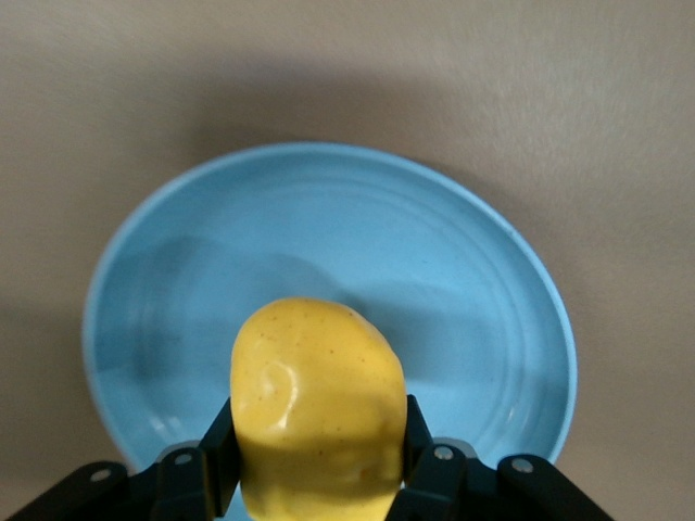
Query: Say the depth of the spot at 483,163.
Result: 16 cm
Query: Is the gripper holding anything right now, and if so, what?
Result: Yes, it's holding a smooth yellow object that looks like a potato.
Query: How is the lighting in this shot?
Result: Soft and somewhat dim, with shadows.
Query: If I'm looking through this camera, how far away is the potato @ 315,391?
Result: 12 cm
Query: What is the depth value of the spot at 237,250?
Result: 17 cm
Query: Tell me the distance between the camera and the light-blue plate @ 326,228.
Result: 17 cm
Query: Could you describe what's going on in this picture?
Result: A black two-fingered gripper holds a shiny yellow, potato-like object with small dark specks above a round blue plate. The plate rests on a plain tan or brownish surface, and soft shadows fall across both.
